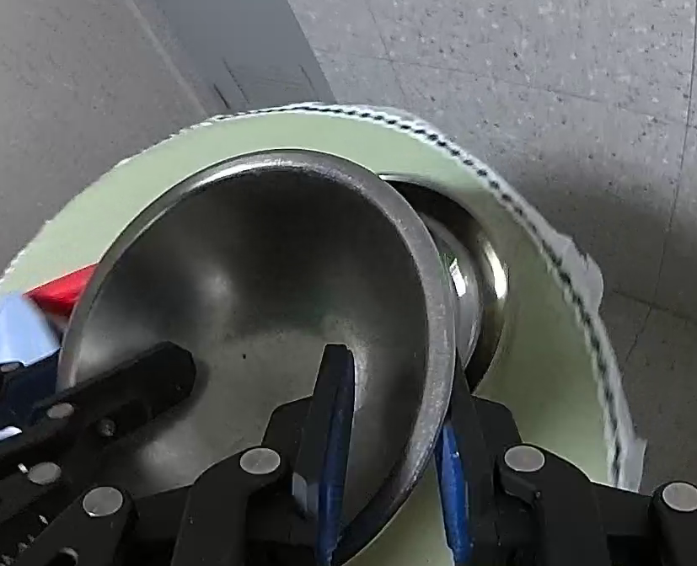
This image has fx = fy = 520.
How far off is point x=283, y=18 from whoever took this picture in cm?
Roughly 114.0 cm.
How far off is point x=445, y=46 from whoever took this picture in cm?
Roughly 85.4 cm.
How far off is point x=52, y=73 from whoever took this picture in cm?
Roughly 145.8 cm.
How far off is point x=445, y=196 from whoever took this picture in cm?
Roughly 22.6 cm.
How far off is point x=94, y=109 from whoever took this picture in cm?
Roughly 163.8 cm.
